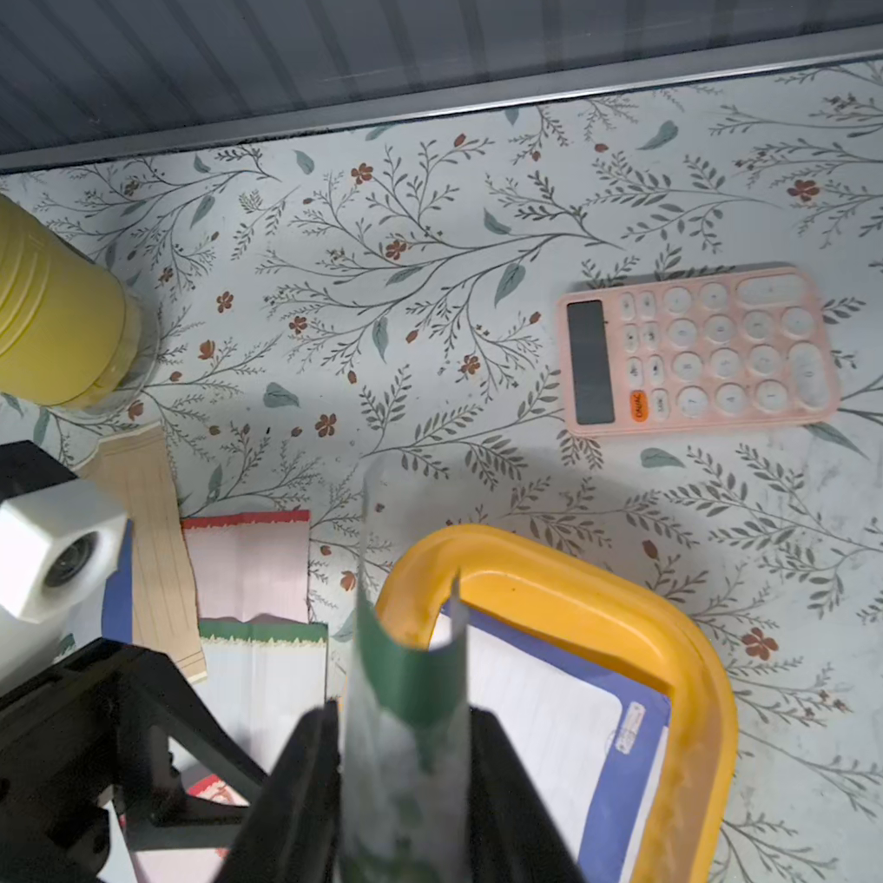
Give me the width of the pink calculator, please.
9 cm
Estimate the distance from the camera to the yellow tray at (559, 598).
32 cm
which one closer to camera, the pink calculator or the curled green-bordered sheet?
the curled green-bordered sheet
